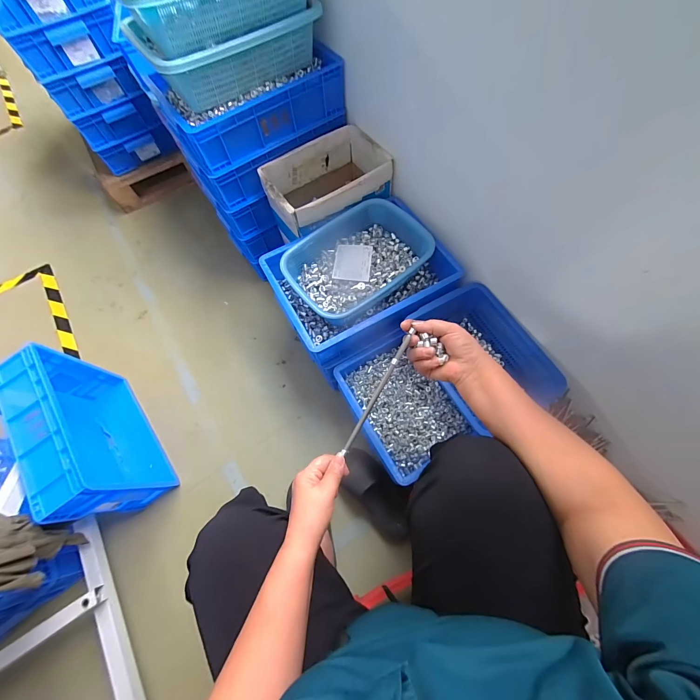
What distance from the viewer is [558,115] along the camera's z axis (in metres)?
0.459

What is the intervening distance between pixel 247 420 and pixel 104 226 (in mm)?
1060

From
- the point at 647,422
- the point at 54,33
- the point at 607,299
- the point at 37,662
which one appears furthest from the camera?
the point at 54,33

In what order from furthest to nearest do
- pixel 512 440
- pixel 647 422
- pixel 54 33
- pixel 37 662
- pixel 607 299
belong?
pixel 54 33
pixel 37 662
pixel 647 422
pixel 607 299
pixel 512 440

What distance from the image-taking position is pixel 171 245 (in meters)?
1.238

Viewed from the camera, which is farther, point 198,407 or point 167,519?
point 198,407

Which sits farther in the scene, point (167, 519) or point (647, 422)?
point (167, 519)

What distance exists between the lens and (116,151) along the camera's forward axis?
3.798ft

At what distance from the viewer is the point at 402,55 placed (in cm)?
63.1

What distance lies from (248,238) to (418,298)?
570 millimetres

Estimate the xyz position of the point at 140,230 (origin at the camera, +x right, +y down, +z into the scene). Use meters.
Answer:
(-0.869, -0.497, 1.286)

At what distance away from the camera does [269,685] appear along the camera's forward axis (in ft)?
0.970

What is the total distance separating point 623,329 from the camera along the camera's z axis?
20.75 inches

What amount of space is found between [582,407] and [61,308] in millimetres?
1619

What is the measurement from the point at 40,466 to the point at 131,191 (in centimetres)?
113.5

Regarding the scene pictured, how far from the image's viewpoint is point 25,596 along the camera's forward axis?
634 mm

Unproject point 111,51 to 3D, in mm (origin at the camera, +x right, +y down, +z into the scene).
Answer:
(-752, -940, 977)

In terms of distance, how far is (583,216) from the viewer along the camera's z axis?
0.503m

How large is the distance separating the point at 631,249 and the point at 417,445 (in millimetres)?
508

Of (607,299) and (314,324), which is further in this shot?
(314,324)

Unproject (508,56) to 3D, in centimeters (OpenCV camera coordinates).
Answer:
(24.2, -44.9, 47.4)

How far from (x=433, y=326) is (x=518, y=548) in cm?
27.8

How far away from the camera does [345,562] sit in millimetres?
758
